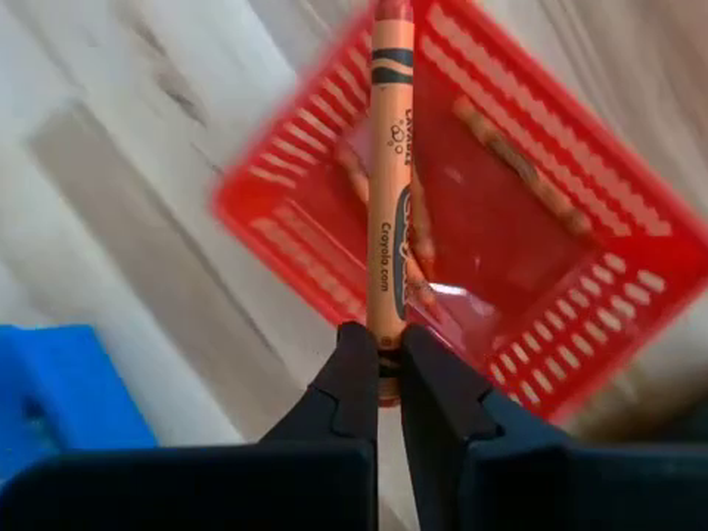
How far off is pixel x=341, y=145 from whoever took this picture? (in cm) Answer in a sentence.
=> It's about 21.7 centimeters away.
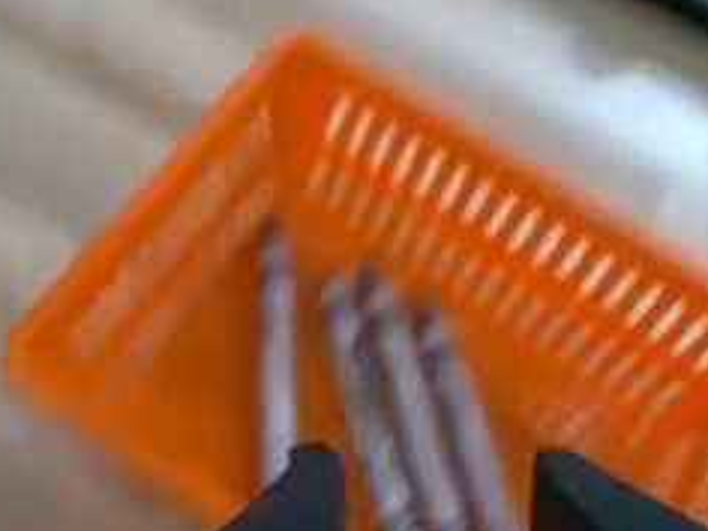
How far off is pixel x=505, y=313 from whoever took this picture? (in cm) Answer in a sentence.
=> It's about 27.0 centimeters away.
